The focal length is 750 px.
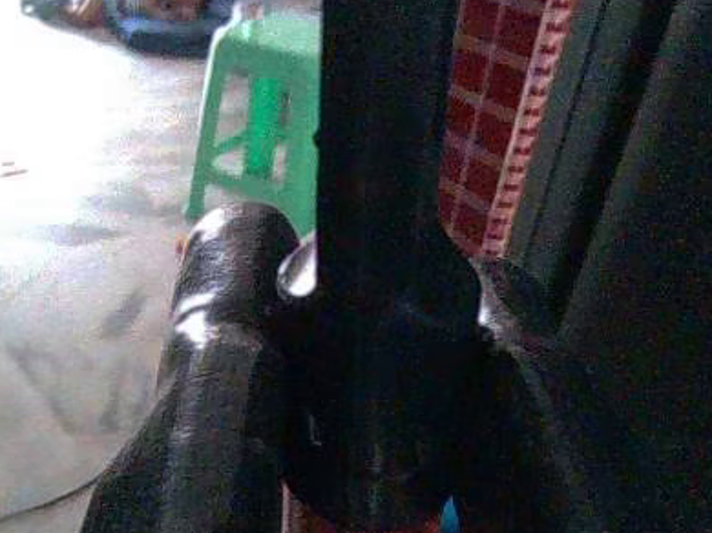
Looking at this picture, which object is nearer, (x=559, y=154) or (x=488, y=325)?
(x=488, y=325)

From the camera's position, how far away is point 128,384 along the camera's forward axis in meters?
1.22

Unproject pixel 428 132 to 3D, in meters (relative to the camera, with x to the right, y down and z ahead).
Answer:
(0.006, -0.012, 0.065)

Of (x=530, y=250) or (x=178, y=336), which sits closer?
(x=178, y=336)

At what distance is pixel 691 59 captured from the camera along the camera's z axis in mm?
733

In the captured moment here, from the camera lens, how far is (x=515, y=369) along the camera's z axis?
7.6cm

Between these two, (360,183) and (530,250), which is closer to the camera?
(360,183)

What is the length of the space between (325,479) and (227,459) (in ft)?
0.07

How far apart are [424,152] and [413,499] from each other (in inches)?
1.58

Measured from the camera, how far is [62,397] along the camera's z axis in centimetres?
117.4

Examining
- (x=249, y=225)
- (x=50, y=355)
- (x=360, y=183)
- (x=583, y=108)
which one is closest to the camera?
(x=360, y=183)

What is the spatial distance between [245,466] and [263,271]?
0.103 feet

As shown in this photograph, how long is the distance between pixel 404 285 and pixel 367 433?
17 mm

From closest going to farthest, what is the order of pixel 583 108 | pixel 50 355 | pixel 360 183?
pixel 360 183 < pixel 583 108 < pixel 50 355

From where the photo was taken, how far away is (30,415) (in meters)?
1.13

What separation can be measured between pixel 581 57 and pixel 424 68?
0.69 metres

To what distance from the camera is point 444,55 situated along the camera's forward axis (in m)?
0.06

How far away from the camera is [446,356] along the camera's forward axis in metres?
0.07

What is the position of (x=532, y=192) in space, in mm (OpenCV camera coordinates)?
(180, -76, 778)

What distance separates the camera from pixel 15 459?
3.470 feet

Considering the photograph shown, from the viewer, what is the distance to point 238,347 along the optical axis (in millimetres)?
76

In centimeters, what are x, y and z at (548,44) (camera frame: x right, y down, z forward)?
(17.5, -20.2, 69.4)

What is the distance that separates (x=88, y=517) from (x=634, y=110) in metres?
0.79
